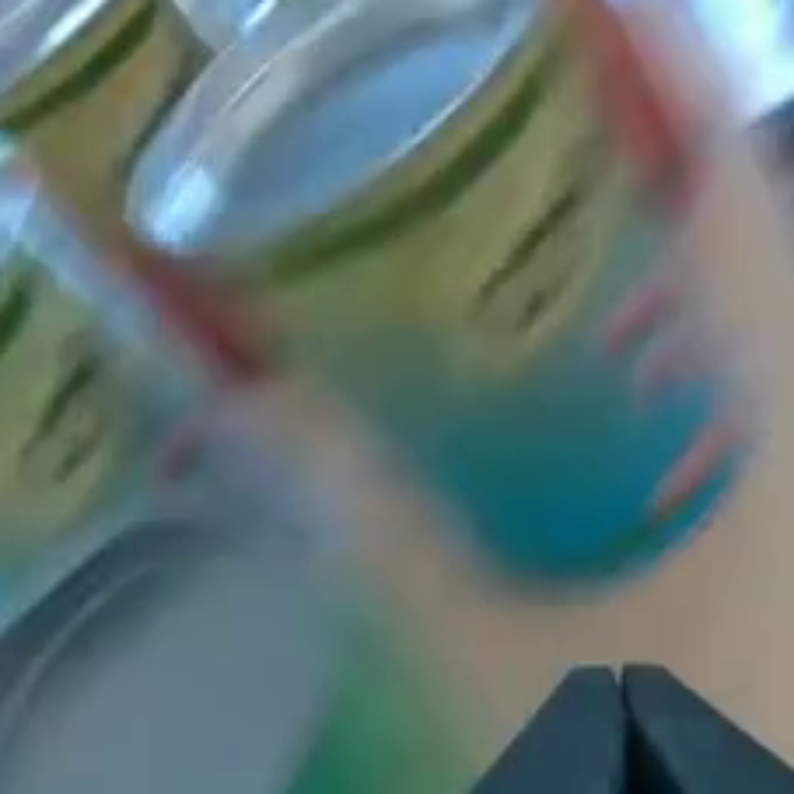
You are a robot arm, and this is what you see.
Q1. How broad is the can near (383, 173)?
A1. 5.8 centimetres

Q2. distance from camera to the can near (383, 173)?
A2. 15.2 centimetres

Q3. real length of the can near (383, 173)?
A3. 11.3 centimetres

